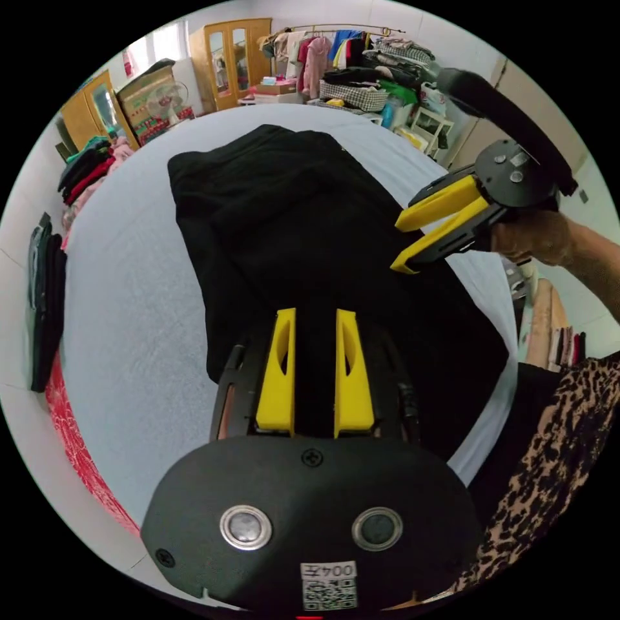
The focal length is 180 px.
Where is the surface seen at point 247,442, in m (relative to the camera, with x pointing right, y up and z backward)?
(-0.022, -0.042, -0.049)

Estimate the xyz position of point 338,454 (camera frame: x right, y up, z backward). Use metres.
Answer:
(0.008, -0.043, -0.047)

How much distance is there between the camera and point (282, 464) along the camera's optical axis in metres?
0.04

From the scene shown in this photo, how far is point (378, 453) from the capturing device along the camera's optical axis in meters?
0.05

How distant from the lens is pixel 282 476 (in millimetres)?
41

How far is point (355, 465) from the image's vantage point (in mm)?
44

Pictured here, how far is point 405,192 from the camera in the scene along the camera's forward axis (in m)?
0.33

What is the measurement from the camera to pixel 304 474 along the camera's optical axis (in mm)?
42

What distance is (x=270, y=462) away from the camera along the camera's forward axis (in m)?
0.04

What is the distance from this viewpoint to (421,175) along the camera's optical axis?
0.37m

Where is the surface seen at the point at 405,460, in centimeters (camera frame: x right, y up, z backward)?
(3.1, -4.7, -4.4)

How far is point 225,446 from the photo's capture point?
0.05 metres
